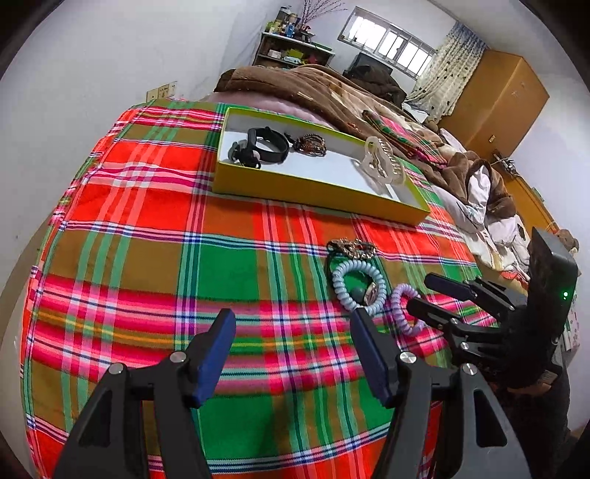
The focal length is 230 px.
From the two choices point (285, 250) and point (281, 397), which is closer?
point (281, 397)

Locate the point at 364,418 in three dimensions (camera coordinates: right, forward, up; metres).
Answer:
(0.052, 0.123, -0.117)

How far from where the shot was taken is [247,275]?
0.16 m

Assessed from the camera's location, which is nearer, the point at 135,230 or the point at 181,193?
the point at 135,230

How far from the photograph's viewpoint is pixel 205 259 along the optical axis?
6.16 inches

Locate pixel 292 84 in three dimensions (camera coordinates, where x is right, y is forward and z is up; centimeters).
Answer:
(0.2, 46.7, 43.9)

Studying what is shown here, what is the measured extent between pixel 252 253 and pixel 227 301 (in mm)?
44

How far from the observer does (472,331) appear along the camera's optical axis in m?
0.13

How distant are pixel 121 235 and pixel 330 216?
196 mm

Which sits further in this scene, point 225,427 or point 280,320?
point 280,320

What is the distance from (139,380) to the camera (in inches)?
2.40

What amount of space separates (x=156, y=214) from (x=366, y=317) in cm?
17.0

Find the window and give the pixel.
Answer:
(391, 37)

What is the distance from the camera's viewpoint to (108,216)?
0.14 meters

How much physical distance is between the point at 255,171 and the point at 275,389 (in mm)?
166

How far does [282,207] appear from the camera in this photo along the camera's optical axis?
0.704 feet

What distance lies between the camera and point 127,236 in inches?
5.49

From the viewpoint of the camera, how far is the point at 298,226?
20.9 cm
